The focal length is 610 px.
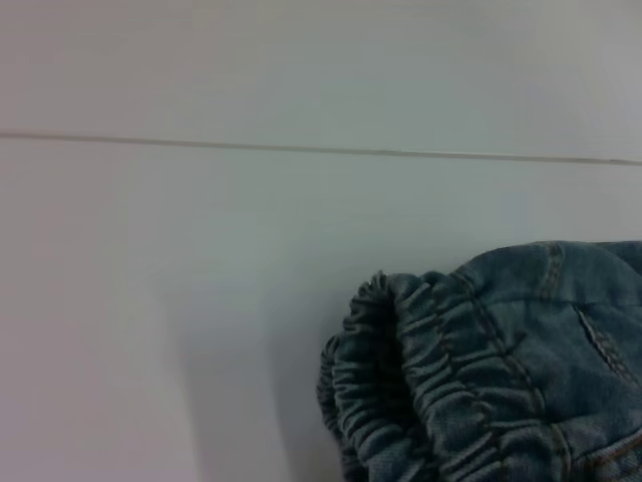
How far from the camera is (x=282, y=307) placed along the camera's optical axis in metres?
0.258

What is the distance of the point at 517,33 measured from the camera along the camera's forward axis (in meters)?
0.516

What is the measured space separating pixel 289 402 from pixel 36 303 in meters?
0.101

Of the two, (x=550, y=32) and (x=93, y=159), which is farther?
(x=550, y=32)

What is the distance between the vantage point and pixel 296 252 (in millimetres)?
282

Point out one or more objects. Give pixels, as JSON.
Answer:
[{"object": "shorts", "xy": [522, 363]}]

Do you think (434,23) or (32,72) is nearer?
(32,72)

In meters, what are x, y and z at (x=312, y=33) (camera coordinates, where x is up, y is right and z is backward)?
(0.146, -0.001, -0.426)

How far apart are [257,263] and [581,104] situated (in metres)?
0.310

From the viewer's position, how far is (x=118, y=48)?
1.167 feet

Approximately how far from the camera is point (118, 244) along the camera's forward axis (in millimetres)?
259

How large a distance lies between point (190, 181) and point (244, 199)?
0.027 metres

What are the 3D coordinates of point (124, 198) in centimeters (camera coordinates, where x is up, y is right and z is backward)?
(2.1, -8.6, -27.8)

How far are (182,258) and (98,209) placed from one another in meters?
0.044

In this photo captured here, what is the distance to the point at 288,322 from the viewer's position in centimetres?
25.3

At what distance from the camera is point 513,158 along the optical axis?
38.3 centimetres

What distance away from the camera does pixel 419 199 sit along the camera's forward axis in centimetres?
33.2

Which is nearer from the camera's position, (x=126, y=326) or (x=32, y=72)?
(x=126, y=326)
